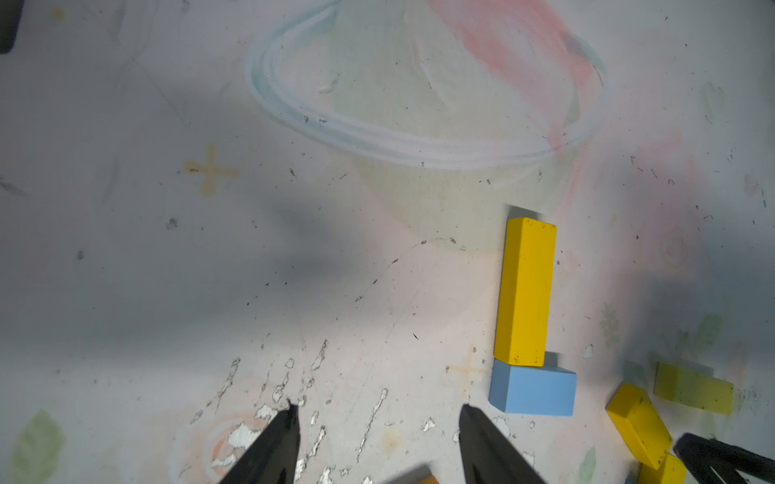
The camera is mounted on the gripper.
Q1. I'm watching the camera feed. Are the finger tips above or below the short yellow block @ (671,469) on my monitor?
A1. In the frame, the finger tips are above the short yellow block @ (671,469).

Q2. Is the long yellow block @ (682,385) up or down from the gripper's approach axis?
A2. Move the gripper down.

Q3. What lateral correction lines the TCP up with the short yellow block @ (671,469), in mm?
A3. Should be 238 mm right.

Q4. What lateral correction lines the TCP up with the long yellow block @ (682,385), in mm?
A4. Should be 267 mm right.

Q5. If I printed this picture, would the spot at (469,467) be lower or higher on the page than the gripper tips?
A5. The spot at (469,467) is lower in the picture.

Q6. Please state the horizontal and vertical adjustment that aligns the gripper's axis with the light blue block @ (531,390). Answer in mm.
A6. You'd move 98 mm right and 63 mm down.

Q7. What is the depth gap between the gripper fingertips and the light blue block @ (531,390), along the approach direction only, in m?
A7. Roughly 0.058 m ahead of the tips.

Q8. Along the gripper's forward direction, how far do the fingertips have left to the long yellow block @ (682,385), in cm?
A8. Around 10.3 cm to go.

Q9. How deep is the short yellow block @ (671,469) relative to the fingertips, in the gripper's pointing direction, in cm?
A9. Approximately 6.1 cm.

